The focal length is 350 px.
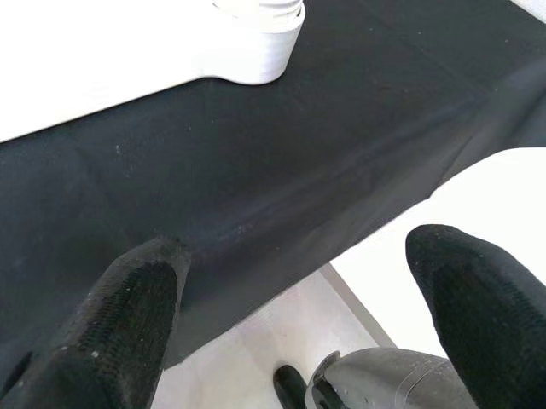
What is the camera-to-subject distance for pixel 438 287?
8.4 cm

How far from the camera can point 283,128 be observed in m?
0.209

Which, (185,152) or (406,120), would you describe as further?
(406,120)

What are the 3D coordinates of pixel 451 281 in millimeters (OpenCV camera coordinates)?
(40, 18, 79)

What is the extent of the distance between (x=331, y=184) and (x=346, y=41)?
0.140m

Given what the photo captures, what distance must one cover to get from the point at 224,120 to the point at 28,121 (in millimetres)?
94

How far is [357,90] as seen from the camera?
0.814ft

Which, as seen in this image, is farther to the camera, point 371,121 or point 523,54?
point 523,54

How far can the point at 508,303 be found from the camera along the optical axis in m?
0.065

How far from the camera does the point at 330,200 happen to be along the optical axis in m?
0.209

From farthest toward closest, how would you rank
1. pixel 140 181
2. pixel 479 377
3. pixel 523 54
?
pixel 523 54 → pixel 140 181 → pixel 479 377

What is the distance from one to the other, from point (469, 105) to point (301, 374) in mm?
748

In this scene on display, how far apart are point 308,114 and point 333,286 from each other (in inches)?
31.26

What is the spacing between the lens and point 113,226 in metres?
0.155

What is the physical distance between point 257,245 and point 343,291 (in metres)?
0.792

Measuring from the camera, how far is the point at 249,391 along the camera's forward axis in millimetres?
799

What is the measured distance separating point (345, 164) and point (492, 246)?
0.137 metres

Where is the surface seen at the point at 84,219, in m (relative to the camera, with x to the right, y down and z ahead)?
(-0.084, 0.007, 0.153)

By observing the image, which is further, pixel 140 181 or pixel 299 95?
pixel 299 95

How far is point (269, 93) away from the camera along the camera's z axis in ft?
0.724

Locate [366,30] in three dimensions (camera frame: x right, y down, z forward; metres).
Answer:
(0.077, -0.147, 0.295)

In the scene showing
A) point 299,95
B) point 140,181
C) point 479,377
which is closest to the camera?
point 479,377

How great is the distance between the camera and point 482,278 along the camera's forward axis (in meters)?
0.072
